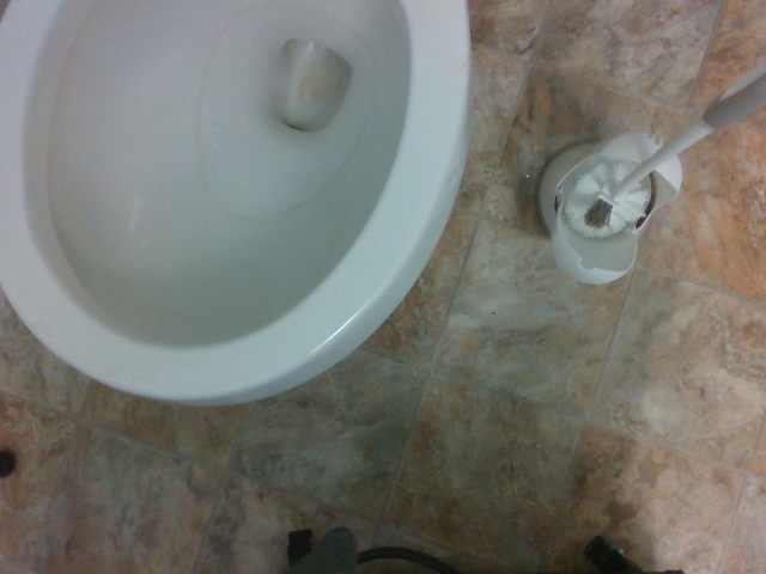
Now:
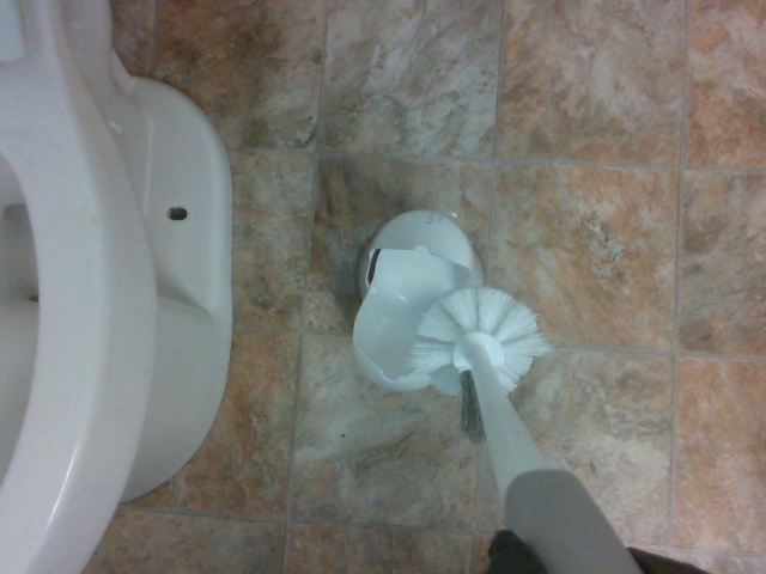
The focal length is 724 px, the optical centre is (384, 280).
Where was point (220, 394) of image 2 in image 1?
hidden
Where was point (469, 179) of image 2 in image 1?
[661, 120]
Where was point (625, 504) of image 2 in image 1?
[721, 428]
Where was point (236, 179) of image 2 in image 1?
hidden
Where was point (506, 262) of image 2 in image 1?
[675, 201]
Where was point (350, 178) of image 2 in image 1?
[555, 93]
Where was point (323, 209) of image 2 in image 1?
[524, 114]
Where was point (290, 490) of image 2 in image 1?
[438, 346]
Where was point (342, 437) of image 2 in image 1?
[493, 314]
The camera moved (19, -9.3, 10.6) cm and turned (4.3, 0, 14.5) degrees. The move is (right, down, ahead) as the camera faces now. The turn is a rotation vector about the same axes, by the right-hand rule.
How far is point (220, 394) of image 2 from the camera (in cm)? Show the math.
Same point in image 1: hidden, so can't triangulate
Depth ≈ 77.0 cm
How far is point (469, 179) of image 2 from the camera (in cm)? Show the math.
Same point in image 1: (661, 120)
Lens distortion: small
Corrected for the turn = (661, 120) rotated by (-4.3, 0, -14.5) degrees = (615, 113)
Parallax in x = 615 - 469 = 146 px
Pixels from centre = 615 - 384 = 231 px
Depth = (focal length · move right - pixels from centre · move ahead) / parallax = (724 · 19 - 231 · 10.6) / 146 = (13756 - 2448.6) / 146 = 11307.4 / 146 = 77.4 cm
